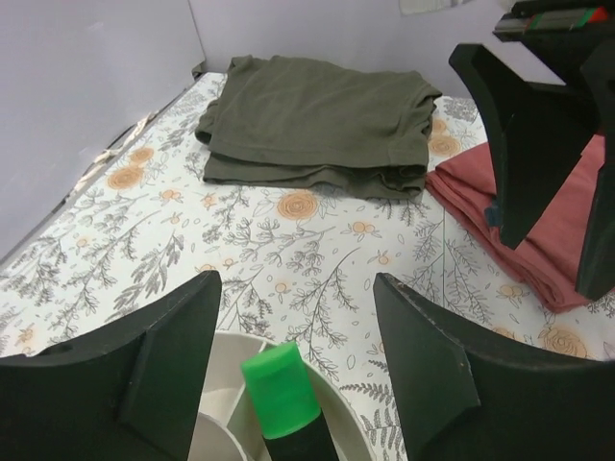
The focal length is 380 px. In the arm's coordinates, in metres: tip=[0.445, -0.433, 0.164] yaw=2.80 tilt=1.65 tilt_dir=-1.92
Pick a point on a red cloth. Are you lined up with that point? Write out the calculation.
Red cloth: pixel (462, 182)
Spot straight below the gripper: (314, 405)
Gap right in the picture ≈ 0.145 m
Gap up in the picture ≈ 0.189 m
Picture right, in the arm's axes = (cos(yaw), sin(yaw)) = (cos(2.80), sin(2.80)) = (-0.942, 0.335)
Picture up, in the arm's axes = (-sin(yaw), cos(yaw)) = (-0.335, -0.942)
Move = gap right × picture right + gap up × picture up = 0.145 × (-0.942, 0.335) + 0.189 × (-0.335, -0.942) = (-0.200, -0.129) m
New position = tip + move = (0.445, -0.433) + (-0.200, -0.129) = (0.245, -0.562) m
Distance to move = √((-0.200)² + (-0.129)²) = 0.238 m
Lined up (within 0.02 m)? 0.238 ≥ 0.02, so no
